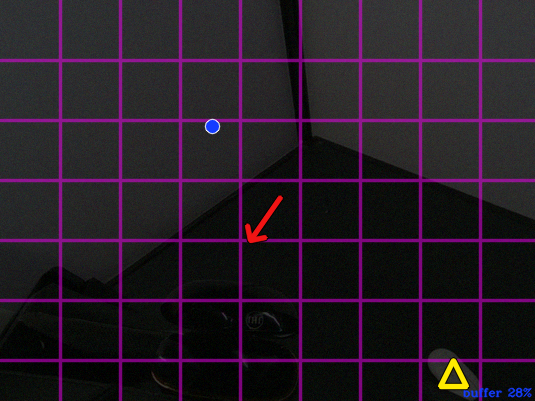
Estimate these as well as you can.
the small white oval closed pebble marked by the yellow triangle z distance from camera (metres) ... 0.454
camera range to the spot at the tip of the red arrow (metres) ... 0.713
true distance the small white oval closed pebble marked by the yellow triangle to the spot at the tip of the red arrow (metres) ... 0.397
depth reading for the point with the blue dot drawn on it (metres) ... 0.780
